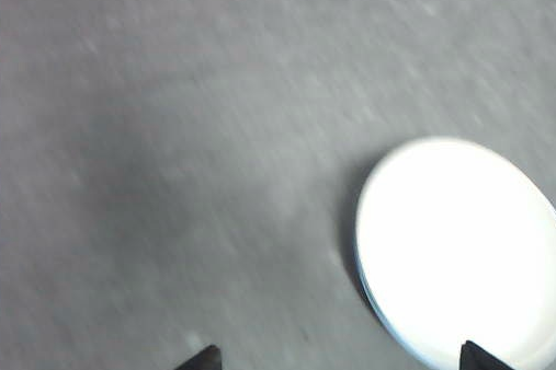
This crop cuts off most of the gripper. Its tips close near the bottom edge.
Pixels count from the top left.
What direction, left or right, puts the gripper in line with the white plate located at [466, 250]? right
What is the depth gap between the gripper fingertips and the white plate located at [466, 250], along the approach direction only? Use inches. 11.8 in
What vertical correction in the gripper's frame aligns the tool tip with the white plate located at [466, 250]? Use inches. down by 3.6 in
